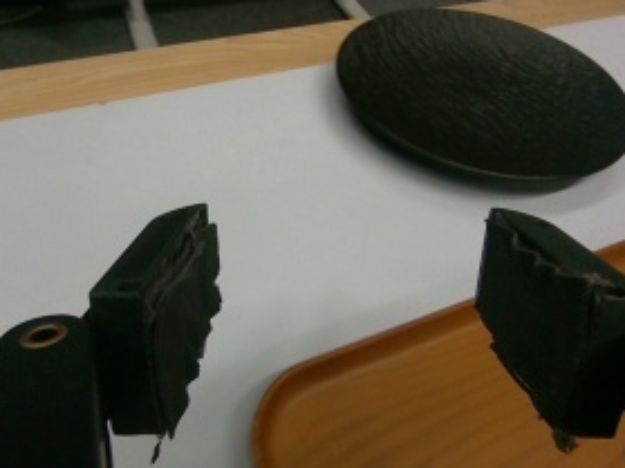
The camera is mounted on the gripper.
Input: I need to know which is nearer the camera, the point at <460, 372> or the point at <594, 316>.
Output: the point at <594, 316>
Input: Compared with the point at <175, 173>, is the point at <368, 5> farther from the camera?
Output: yes
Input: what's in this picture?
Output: a robot gripper's two worn dark fingers are over a white surface with a round black plate and a brown wood-look tray.
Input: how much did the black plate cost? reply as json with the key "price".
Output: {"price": "can't tell from the photo"}
Input: Which object lies further away from the lens, the dish at <487, 90> or the point at <375, 377>?
Output: the dish at <487, 90>
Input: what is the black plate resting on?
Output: the white tabletop
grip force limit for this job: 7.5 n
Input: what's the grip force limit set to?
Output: the grip force limit is 7.5 n.
